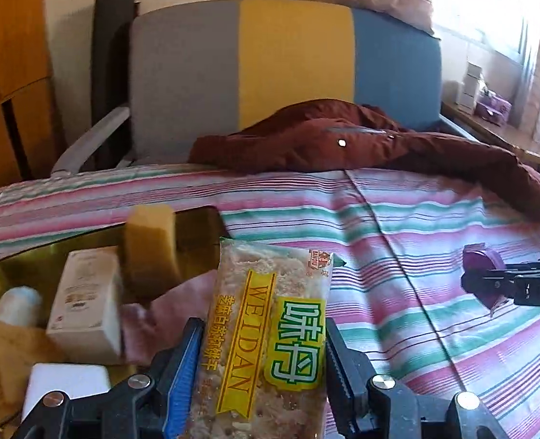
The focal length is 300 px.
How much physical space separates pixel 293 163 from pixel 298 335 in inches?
14.22

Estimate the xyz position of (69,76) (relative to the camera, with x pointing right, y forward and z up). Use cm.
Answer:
(-88.3, 99.7, 66.7)

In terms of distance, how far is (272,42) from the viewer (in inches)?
32.57

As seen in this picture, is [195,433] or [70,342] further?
[70,342]

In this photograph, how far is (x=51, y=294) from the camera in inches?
9.60

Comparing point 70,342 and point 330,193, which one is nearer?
point 70,342

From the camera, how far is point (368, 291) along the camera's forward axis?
0.939 feet

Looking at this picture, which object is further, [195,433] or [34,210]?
[34,210]

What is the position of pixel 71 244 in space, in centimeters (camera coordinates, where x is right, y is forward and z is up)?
(-20.0, 25.1, -2.1)

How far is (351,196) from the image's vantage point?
412 mm

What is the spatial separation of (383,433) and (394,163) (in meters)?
0.508

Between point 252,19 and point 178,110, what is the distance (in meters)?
0.387

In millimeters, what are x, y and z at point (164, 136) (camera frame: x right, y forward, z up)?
(-350, 933, 285)

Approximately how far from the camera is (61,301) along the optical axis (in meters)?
0.185

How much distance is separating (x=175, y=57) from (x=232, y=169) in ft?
2.095

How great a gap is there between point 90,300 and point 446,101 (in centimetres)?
154.5

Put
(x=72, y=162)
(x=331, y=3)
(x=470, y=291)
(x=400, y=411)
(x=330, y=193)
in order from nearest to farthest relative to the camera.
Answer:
(x=400, y=411) < (x=470, y=291) < (x=330, y=193) < (x=72, y=162) < (x=331, y=3)

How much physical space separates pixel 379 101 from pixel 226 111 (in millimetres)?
513

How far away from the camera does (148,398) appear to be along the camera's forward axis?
6.6cm

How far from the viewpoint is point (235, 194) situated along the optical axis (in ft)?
1.303

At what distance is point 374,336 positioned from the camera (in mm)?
242

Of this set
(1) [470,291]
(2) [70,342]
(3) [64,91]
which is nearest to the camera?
(2) [70,342]

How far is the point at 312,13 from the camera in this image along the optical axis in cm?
80.0
